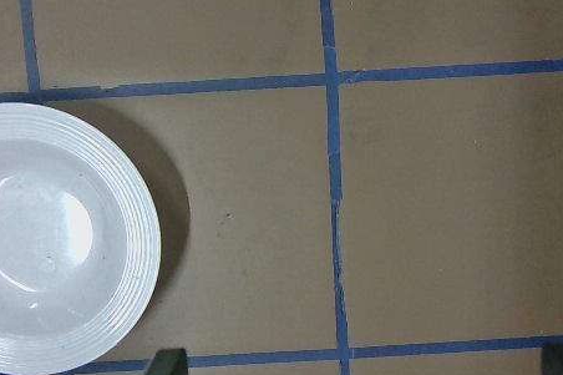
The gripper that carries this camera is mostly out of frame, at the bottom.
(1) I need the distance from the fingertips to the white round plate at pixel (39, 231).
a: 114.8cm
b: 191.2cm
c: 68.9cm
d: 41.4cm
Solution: d
